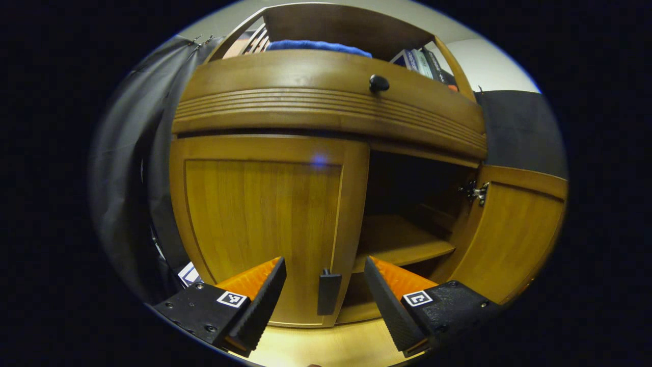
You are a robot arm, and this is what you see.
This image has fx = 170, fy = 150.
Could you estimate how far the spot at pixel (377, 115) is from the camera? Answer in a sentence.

Looking through the camera, the spot at pixel (377, 115) is about 16.1 centimeters away.

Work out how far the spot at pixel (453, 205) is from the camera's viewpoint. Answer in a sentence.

The estimated depth of the spot at pixel (453, 205) from the camera is 28.2 centimeters.

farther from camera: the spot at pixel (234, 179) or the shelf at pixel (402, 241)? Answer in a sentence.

Of the spot at pixel (234, 179) and the shelf at pixel (402, 241), the camera is farther from the shelf at pixel (402, 241).

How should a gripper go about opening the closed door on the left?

Grasp its dark handle firmly and pull gently so the door swings out on its hinges.

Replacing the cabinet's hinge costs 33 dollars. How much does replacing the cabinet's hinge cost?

Replacing the hinge costs 33 dollars.

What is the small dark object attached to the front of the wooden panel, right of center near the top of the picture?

A drawer knob

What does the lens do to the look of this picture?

Fisheye distortion with black surroundings

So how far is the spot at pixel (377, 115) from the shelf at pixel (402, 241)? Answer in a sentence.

The segment joining the spot at pixel (377, 115) and the shelf at pixel (402, 241) has a length of 29.6 centimeters.

